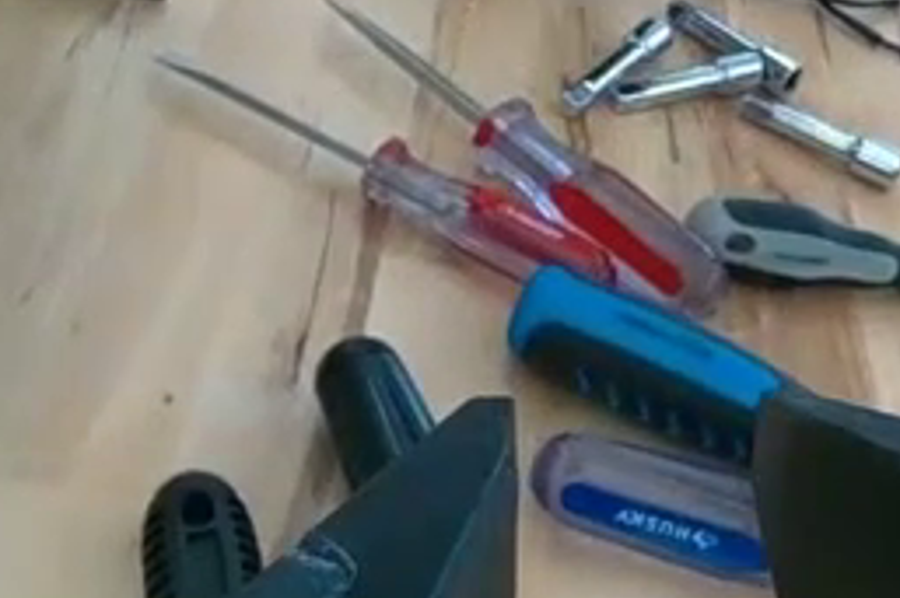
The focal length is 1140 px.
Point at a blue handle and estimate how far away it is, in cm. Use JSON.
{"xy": [618, 347], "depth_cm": 34.4}
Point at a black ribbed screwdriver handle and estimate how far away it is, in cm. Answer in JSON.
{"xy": [369, 389], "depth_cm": 31.9}
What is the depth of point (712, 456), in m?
0.344
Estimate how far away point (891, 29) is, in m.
0.563
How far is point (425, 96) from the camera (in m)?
0.460
